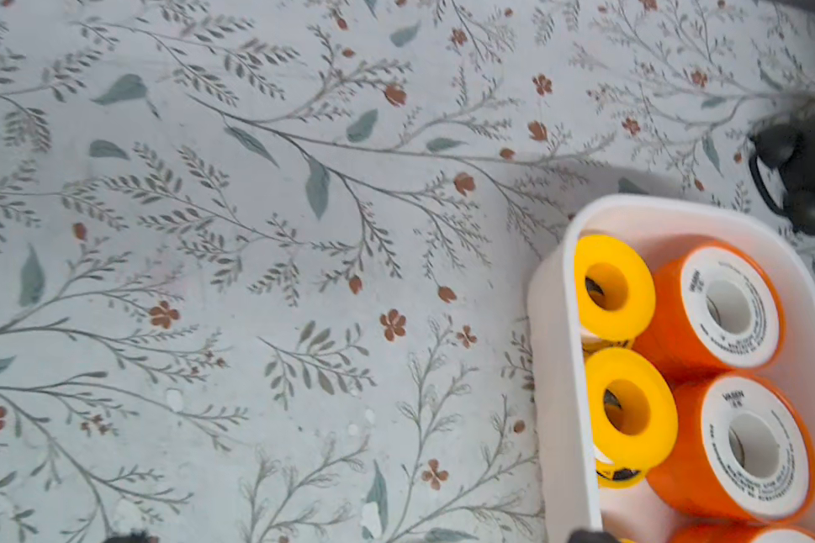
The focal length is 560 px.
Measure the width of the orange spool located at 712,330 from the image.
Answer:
7.4 cm
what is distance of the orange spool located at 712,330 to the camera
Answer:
31.3 cm
